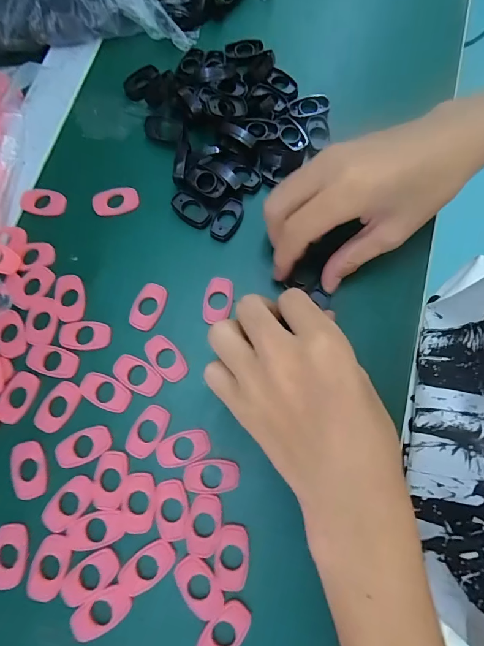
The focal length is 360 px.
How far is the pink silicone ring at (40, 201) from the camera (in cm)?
26.4
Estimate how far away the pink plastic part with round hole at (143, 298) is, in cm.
24.5
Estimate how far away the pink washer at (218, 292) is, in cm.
24.4
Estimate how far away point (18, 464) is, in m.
0.215
